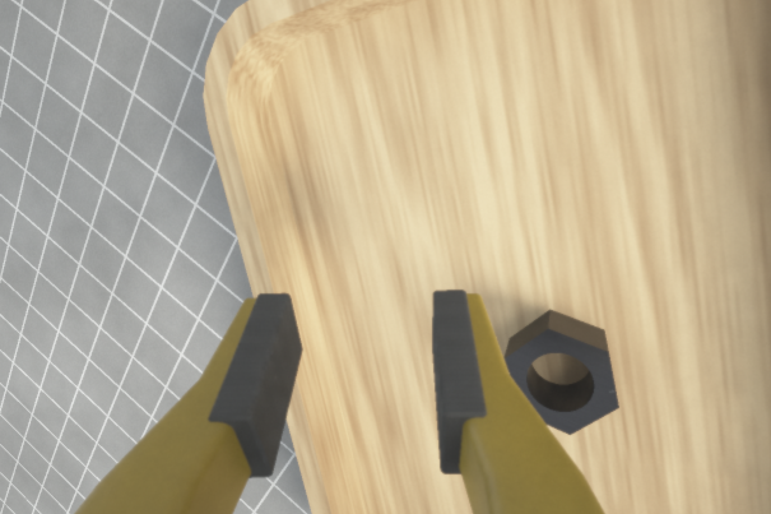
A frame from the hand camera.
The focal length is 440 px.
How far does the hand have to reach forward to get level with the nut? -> The nut: 6 millimetres.
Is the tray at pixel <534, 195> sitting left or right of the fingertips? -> From what I can see, right.
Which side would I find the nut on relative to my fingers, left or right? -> It's right for the nut.
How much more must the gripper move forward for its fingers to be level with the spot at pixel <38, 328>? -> Still 81 millimetres.
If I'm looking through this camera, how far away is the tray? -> It's about 117 millimetres away.
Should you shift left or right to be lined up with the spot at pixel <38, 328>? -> Hmm, left.
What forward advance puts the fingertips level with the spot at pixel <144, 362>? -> 58 millimetres or so.
